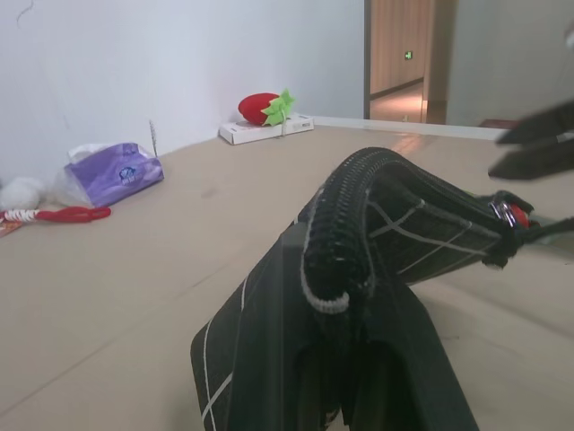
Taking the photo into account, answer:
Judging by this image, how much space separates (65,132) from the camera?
21.30 inches

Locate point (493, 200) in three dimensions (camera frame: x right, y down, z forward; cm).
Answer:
(8.6, -0.7, 14.5)

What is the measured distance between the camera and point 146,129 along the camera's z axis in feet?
2.120

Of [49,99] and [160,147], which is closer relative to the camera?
[49,99]

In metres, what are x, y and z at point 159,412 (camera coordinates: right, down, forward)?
(-0.067, 0.103, 0.184)

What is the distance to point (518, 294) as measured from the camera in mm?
233

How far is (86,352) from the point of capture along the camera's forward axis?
23.0 centimetres

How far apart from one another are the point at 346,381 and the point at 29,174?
0.604m

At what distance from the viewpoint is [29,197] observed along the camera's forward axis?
460 millimetres

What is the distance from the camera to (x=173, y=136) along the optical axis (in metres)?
0.693

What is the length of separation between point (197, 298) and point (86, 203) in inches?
10.67

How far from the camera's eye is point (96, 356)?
22.5cm

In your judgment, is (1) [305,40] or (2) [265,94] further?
(1) [305,40]

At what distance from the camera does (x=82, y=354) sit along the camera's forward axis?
22.9cm

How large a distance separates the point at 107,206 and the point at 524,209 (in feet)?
1.517

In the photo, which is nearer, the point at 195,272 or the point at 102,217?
the point at 195,272

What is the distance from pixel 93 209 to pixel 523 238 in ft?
1.482

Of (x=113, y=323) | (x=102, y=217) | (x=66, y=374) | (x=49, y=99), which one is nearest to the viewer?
(x=66, y=374)

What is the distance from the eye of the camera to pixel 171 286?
11.31 inches

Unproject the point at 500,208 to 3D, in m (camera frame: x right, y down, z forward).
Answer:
(0.085, -0.003, 0.139)

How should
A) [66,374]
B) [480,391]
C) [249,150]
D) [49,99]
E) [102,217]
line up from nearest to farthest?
[480,391]
[66,374]
[102,217]
[49,99]
[249,150]

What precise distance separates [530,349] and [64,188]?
52.7 centimetres

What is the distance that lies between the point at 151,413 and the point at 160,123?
58.2cm
